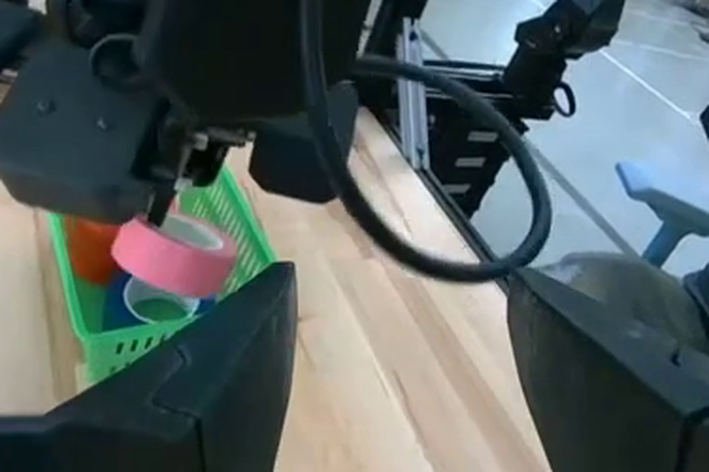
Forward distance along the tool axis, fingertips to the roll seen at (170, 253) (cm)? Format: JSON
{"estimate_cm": 7.9}
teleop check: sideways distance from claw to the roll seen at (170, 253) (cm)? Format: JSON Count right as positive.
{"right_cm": -6.7}
